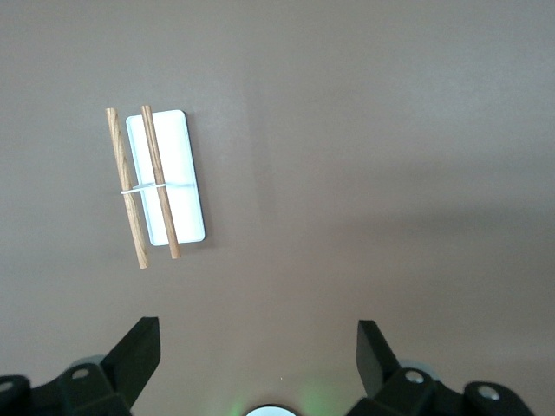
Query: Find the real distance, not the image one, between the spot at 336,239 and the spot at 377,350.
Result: 51.2 cm
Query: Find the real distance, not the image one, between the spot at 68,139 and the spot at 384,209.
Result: 59.5 cm
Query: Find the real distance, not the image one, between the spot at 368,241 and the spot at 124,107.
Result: 50.6 cm
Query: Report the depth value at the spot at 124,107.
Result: 59.7 cm
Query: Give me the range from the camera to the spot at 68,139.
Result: 61.3 cm
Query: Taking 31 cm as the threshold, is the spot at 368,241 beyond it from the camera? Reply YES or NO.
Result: YES
